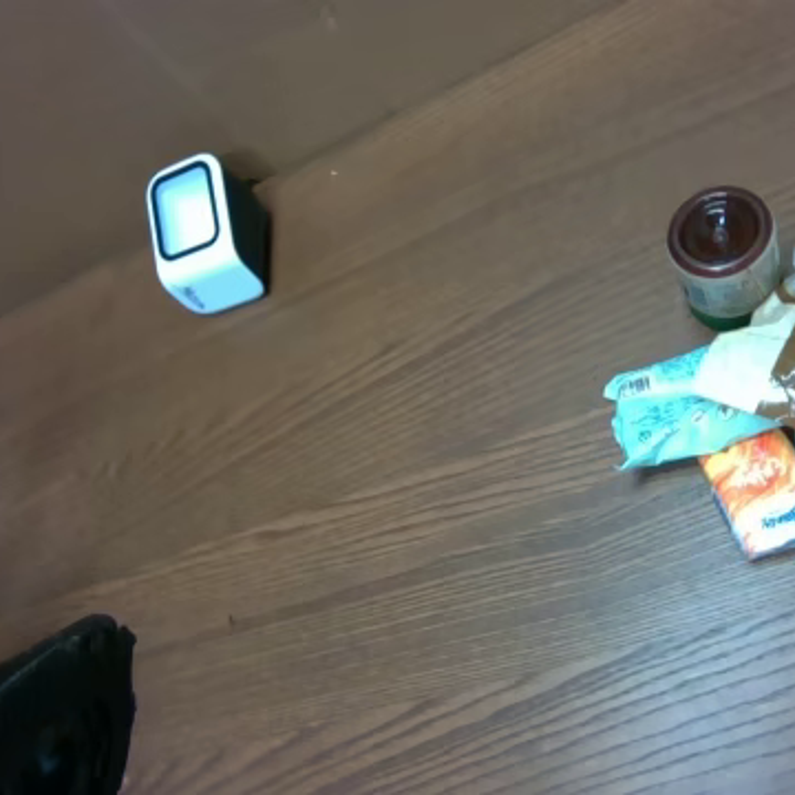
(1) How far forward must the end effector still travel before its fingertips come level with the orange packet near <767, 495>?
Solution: Around 295 mm to go.
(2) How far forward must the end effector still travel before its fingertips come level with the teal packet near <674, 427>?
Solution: Around 334 mm to go.
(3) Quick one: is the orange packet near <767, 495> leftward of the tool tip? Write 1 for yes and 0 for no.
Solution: 0
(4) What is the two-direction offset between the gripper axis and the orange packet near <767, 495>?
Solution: The gripper should go 153 mm to the right and 162 mm down.
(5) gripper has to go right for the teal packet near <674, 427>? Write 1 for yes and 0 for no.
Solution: 1
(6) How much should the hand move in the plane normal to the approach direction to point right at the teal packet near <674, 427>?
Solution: To line the gripper up with the teal packet near <674, 427> in its own frame, it should move 103 mm to the right and 136 mm down.
